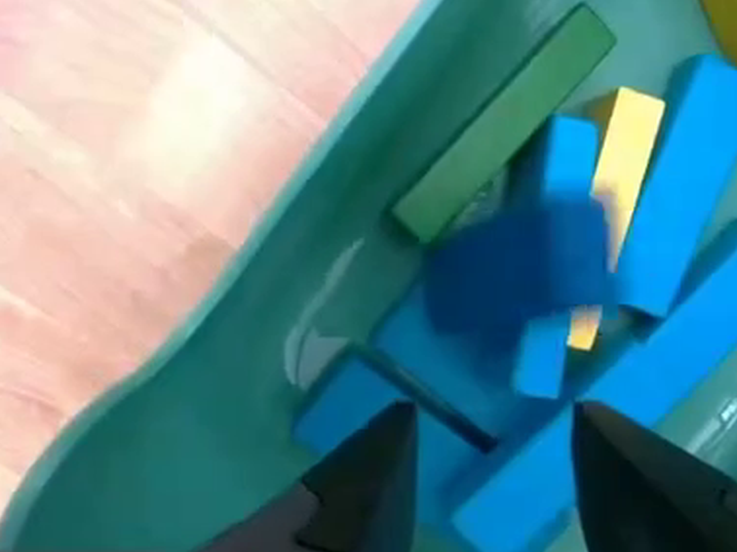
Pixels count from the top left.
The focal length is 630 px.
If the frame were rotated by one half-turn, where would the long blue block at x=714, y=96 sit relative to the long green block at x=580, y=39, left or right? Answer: left
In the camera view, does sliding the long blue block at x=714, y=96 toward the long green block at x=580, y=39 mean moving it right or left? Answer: left
